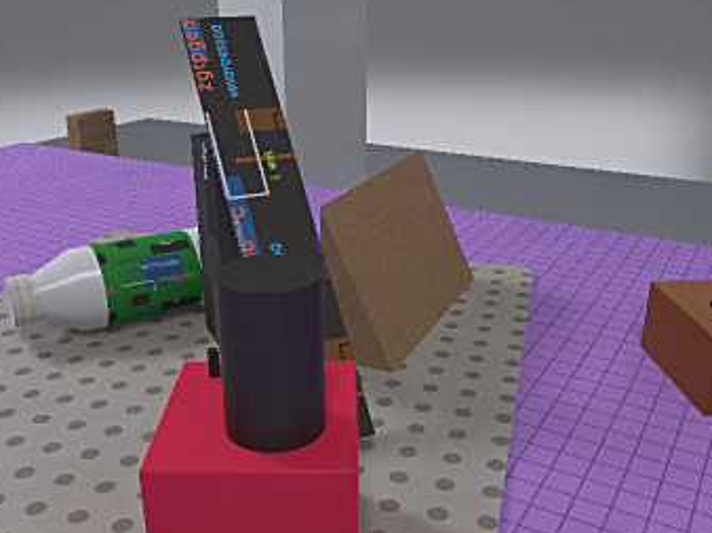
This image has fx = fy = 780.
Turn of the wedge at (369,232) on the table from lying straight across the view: 65°
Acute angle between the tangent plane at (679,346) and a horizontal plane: 90°
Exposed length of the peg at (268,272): 5 cm
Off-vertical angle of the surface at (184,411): 90°
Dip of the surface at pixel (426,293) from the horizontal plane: 64°
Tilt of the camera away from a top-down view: 69°
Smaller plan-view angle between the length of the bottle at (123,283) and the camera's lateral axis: 31°
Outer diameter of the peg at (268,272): 3 cm
